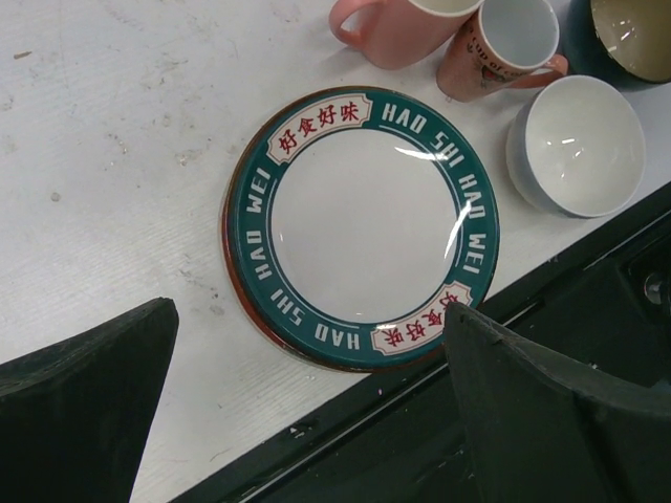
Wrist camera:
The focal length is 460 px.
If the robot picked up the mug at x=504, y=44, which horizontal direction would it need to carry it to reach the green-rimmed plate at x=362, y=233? left
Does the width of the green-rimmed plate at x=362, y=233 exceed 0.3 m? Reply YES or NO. NO
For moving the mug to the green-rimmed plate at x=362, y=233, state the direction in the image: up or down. down
